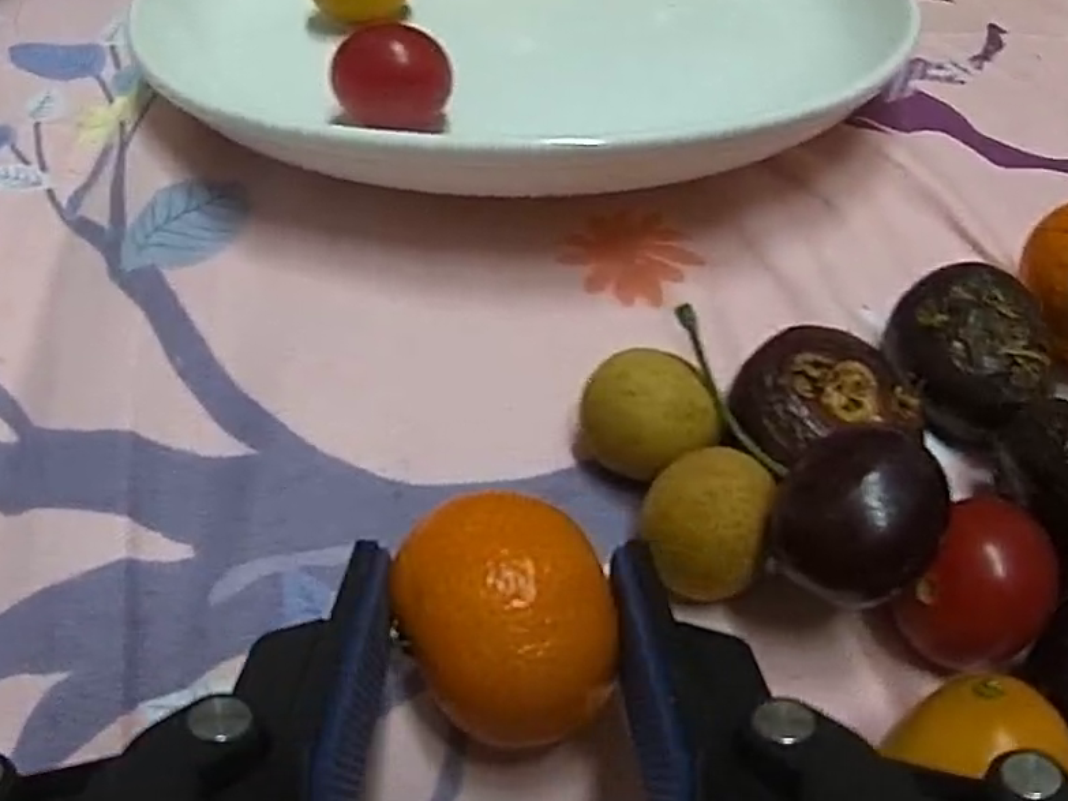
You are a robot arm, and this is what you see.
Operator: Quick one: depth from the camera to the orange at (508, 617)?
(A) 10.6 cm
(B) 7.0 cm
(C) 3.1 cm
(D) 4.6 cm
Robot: A
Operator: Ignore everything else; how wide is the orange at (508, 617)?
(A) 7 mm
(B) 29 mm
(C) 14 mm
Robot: B
